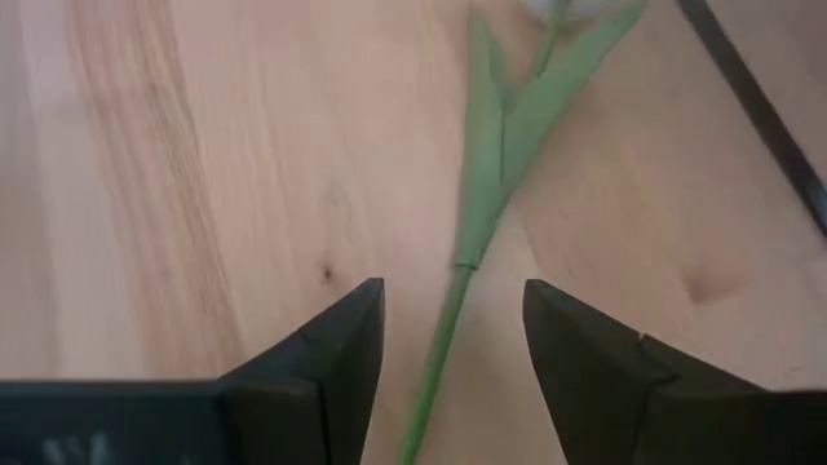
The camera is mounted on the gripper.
Taking x as the pixel column, increasing rightward, which object would argmax over x return: the long green stalk at [482, 194] or the black frame rail at [756, 96]?
The black frame rail.
To crop this photo so the long green stalk at [482, 194] stays in but the black frame rail at [756, 96] is cut off, which side should I trim from, left or right?
Right.
Viewed upside down, would the long green stalk at [482, 194] look lower in the photo than the black frame rail at [756, 96]?
No.
In a NumPy image array indexed as img[row, col] with row 0 at the top, is the row index of the long green stalk at [482, 194] larger than that of the black frame rail at [756, 96]?
Yes.
